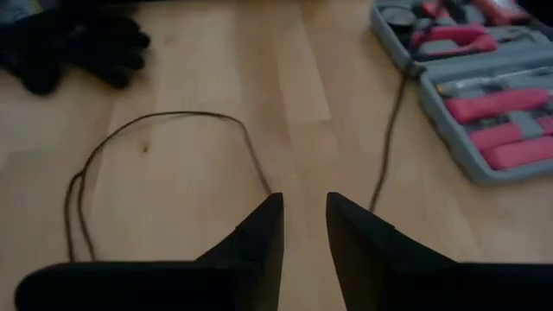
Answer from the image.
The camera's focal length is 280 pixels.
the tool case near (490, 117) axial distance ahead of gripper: 0.16m
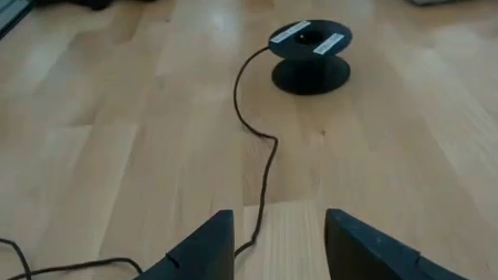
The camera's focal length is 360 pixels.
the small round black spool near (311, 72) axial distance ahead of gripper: 0.22m
